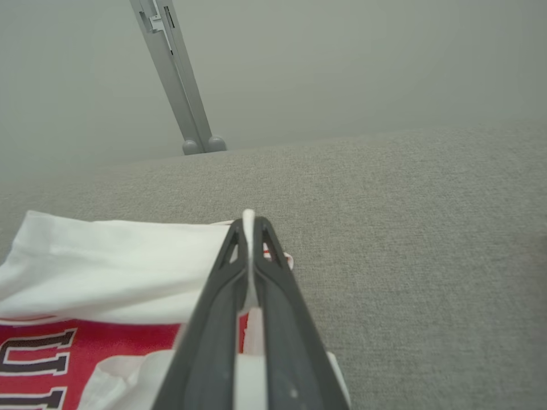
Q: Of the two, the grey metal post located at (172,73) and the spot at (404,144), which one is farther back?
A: grey metal post located at (172,73)
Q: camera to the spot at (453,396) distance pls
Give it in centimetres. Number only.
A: 13.3
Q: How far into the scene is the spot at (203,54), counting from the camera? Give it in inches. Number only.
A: 20.8
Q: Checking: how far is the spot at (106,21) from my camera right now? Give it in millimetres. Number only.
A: 487
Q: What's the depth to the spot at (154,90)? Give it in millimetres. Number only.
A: 578
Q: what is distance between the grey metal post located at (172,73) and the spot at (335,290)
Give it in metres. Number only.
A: 0.555
